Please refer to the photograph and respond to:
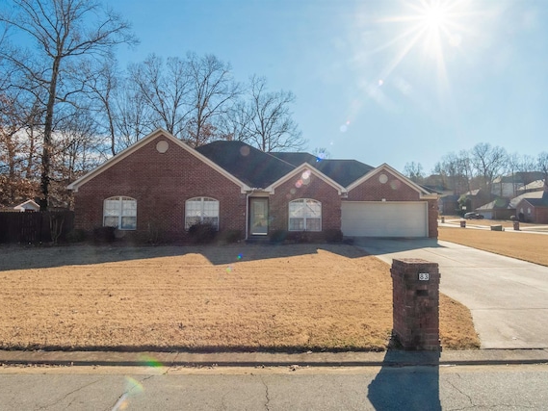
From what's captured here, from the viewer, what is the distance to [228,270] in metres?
9.29

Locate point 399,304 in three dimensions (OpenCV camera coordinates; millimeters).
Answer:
(1688, 1336, 4468)

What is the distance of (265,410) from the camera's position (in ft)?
10.1

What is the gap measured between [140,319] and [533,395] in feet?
16.8

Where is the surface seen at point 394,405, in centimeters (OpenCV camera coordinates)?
(113, 188, 312)

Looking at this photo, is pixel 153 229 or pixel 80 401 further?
pixel 153 229

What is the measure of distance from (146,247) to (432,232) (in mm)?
15918

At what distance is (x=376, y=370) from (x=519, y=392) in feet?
4.64

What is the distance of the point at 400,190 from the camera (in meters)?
19.8

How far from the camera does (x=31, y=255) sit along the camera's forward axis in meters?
12.1

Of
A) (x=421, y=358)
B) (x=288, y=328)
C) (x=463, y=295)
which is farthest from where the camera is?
(x=463, y=295)

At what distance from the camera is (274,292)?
277 inches

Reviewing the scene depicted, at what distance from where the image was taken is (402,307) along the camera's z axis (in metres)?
4.38

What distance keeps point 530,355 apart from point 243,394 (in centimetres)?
367

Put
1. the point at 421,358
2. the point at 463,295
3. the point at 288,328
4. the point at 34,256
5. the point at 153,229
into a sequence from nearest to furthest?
the point at 421,358 → the point at 288,328 → the point at 463,295 → the point at 34,256 → the point at 153,229

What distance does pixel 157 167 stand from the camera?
16.5 metres

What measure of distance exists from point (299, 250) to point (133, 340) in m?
9.31

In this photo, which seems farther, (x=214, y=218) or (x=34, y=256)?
(x=214, y=218)

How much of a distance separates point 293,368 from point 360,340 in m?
1.12

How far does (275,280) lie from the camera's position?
814 centimetres

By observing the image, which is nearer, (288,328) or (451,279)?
(288,328)

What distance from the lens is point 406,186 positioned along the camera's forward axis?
19814 millimetres

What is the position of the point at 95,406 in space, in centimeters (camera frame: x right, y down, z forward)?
(-166, 188, 316)
